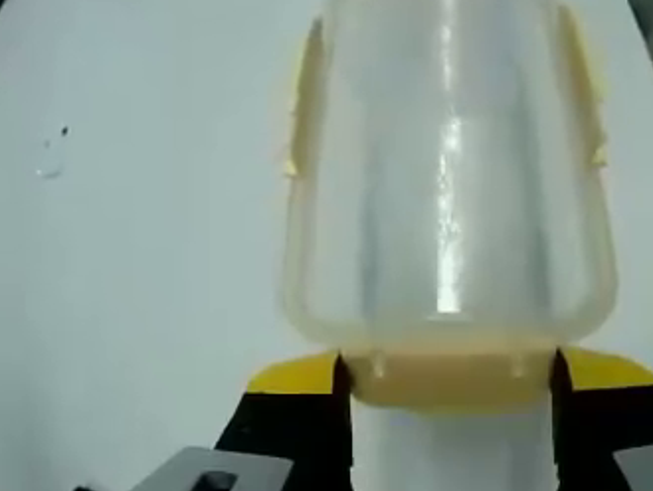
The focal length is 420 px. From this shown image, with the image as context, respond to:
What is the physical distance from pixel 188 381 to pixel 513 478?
0.722 ft

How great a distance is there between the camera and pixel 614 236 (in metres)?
0.226

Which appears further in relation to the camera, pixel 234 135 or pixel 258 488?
pixel 234 135

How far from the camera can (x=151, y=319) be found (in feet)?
1.001

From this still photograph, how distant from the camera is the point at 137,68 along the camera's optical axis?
39.7cm

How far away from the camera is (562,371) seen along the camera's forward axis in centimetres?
9.2

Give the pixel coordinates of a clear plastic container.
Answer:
[448,157]

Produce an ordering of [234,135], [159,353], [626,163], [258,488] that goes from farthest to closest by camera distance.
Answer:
[234,135]
[159,353]
[626,163]
[258,488]

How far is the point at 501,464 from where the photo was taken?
0.702 ft

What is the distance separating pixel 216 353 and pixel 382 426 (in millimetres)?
120

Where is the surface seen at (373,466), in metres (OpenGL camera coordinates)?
(0.019, -0.138, -0.236)

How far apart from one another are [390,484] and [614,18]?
1.335 ft

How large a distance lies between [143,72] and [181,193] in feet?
0.545

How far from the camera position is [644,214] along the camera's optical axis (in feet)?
0.727

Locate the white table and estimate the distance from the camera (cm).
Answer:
(101,177), 36.3 cm

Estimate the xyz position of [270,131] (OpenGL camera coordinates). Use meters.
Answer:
(-0.046, 0.086, -0.320)

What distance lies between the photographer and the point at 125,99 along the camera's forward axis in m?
0.386

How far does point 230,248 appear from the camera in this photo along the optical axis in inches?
11.86

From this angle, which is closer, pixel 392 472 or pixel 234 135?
pixel 392 472
